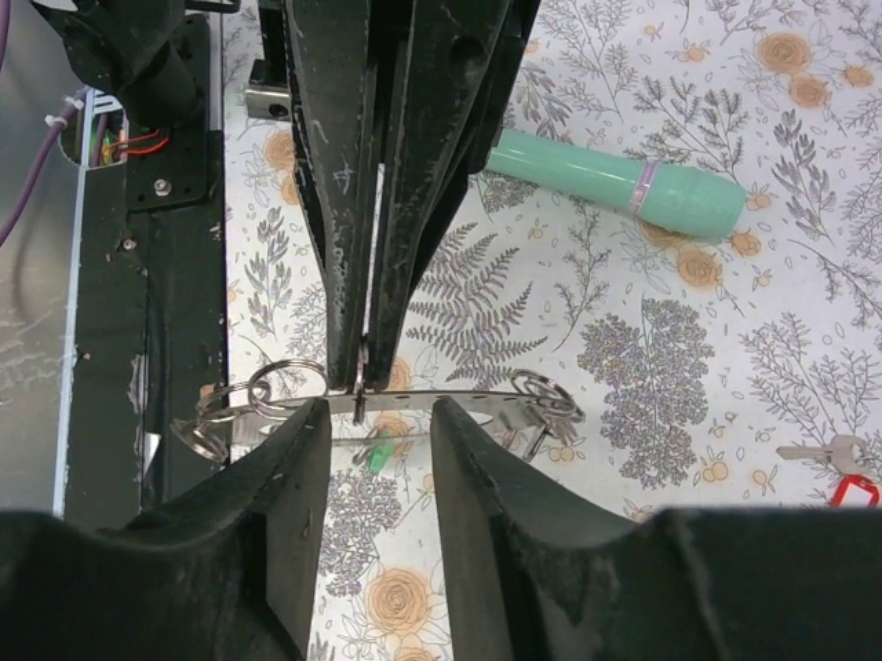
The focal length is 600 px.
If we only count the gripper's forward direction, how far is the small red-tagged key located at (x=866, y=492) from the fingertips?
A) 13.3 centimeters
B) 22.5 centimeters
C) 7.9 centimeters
C)

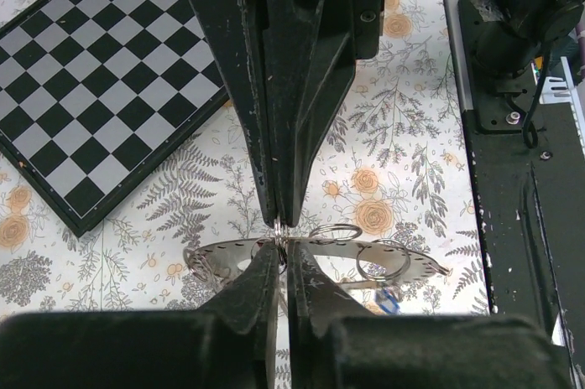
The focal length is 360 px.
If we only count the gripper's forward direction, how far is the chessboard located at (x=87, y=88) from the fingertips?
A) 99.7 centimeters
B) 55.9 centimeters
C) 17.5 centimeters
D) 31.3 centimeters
D)

